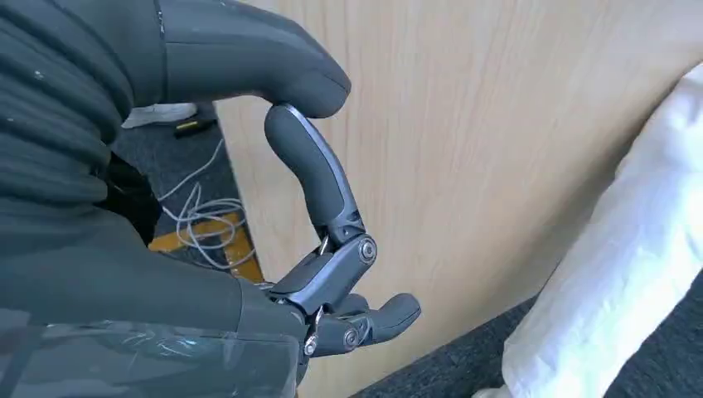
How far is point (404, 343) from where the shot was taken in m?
0.570

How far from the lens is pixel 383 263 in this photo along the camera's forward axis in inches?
15.48

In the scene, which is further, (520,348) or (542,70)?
(520,348)

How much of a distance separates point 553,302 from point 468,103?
10.58 inches

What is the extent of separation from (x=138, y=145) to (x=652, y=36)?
1.138 m

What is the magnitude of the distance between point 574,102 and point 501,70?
0.122m

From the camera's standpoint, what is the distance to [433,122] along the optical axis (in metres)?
0.295

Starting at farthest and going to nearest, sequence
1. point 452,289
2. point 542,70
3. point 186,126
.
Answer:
point 186,126 > point 452,289 > point 542,70

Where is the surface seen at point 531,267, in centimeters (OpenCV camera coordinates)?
(30.5, 11.2, 60.6)

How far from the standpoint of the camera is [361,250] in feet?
0.410

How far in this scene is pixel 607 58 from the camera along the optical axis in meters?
0.339

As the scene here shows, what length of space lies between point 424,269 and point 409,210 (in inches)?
4.86

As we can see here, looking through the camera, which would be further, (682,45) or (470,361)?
(470,361)

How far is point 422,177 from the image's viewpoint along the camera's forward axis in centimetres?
33.3

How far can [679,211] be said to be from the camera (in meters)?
0.346

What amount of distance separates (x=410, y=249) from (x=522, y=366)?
206 mm

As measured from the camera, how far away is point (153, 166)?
3.190 feet

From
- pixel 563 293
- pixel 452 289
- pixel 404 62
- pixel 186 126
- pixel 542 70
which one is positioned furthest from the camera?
pixel 186 126

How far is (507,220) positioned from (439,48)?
11.09 inches

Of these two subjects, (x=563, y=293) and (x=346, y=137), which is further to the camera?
(x=563, y=293)

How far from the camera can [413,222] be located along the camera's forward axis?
37.1 centimetres

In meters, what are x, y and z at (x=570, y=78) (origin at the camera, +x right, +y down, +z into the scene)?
(0.206, -0.116, 0.335)

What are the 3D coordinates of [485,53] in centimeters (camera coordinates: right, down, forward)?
(10.2, -11.4, 27.4)
